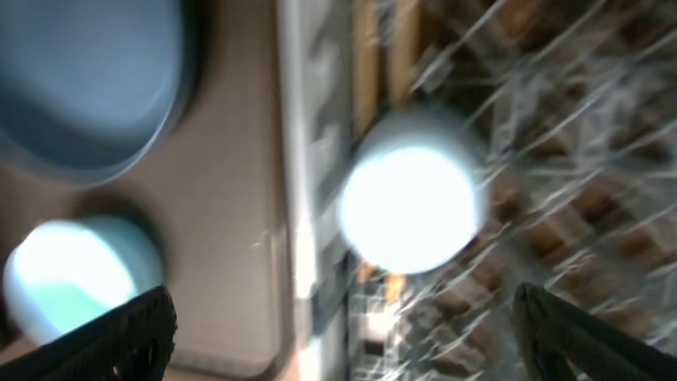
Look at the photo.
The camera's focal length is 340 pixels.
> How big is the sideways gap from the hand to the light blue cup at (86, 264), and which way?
left by 24.4 centimetres
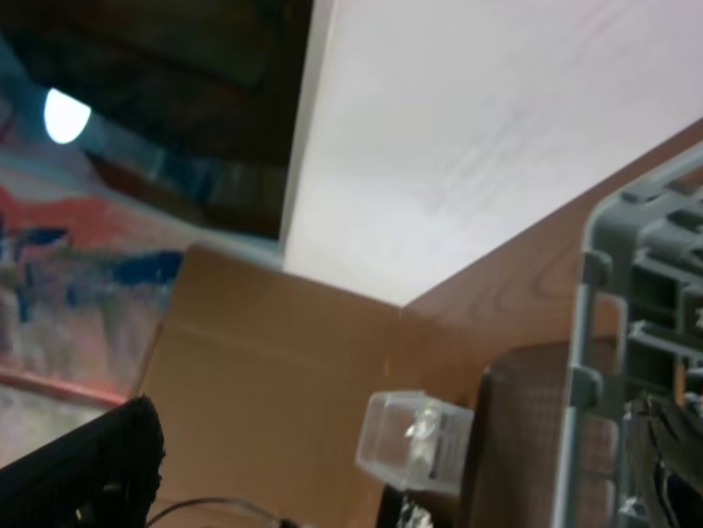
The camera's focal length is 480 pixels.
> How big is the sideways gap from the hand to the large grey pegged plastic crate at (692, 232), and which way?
right by 23.6 centimetres
